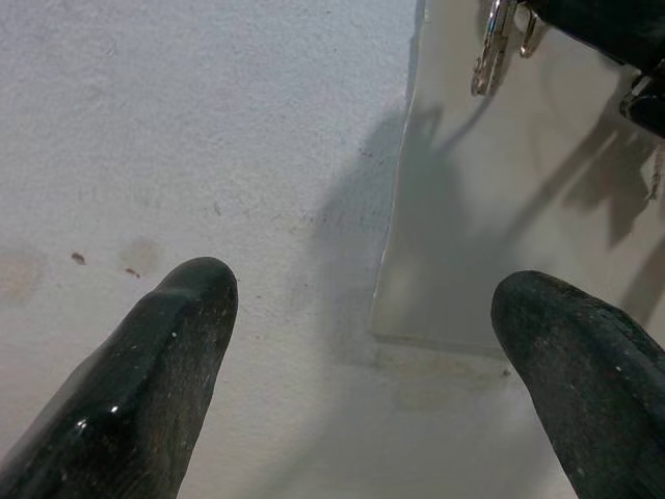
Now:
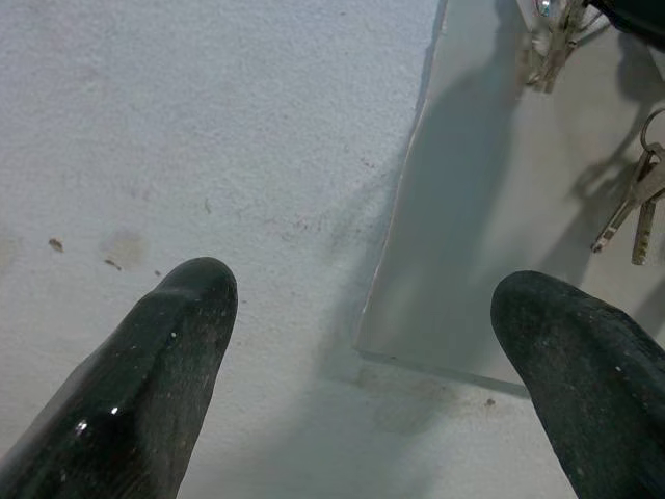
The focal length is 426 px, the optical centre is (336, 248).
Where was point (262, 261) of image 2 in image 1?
[273, 256]
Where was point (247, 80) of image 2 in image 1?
[244, 85]
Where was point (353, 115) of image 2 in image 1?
[347, 109]
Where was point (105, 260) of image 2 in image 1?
[125, 269]
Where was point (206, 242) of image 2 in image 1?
[218, 243]
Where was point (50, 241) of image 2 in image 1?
[73, 255]
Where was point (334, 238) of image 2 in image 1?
[339, 228]
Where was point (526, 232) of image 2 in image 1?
[524, 205]
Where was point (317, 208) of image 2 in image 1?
[321, 200]
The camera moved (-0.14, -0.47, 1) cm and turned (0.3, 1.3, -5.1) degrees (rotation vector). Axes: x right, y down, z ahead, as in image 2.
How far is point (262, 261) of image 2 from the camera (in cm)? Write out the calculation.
In image 1: (273, 256)
Lens distortion: small
With the camera's turn undone = (273, 256) rotated by (-0.3, -1.3, 5.1) degrees = (263, 252)
Disparity in y = 252 - 261 = -9 px, too small to triangulate
Depth by eye: about 23.7 cm
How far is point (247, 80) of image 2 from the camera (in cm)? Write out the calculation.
In image 1: (244, 85)
Lens distortion: small
With the camera's turn undone = (244, 85) rotated by (-0.3, -1.3, 5.1) degrees = (249, 79)
Disparity in x = 249 - 247 = 2 px, too small to triangulate
Depth by eye: about 20.6 cm
